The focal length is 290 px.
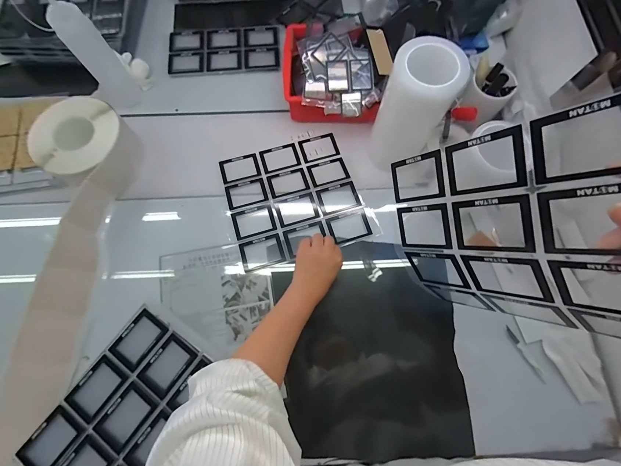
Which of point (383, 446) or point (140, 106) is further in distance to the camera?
point (140, 106)

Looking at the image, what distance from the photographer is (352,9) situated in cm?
77.6

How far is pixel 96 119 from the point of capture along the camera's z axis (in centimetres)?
58.1

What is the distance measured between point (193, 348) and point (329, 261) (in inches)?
10.88

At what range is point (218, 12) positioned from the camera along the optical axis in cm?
86.1

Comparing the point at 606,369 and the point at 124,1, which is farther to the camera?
the point at 124,1

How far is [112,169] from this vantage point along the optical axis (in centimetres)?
57.5

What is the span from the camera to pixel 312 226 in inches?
24.16

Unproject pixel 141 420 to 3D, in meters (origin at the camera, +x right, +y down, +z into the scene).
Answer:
(-0.271, 0.301, 0.468)

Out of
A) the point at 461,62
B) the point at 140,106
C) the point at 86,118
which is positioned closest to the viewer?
the point at 461,62

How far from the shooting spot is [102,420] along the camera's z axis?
46.5 cm

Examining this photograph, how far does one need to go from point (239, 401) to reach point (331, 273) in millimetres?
258

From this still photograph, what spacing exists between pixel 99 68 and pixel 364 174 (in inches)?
23.50

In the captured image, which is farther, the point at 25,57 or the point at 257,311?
the point at 25,57

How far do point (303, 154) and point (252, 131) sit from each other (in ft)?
0.444

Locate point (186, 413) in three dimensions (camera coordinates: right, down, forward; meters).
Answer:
(-0.109, 0.159, 0.257)

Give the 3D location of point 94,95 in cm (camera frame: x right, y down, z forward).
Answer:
(-51.0, -32.6, 69.1)

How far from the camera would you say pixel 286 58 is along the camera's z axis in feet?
2.104

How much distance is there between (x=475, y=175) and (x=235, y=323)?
1.603ft

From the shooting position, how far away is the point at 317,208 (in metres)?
0.628

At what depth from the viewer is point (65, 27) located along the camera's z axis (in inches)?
20.57

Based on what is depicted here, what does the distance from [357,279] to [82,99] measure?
0.769 m

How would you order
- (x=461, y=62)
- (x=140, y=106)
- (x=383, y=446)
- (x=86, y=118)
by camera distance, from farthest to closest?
(x=140, y=106), (x=86, y=118), (x=383, y=446), (x=461, y=62)
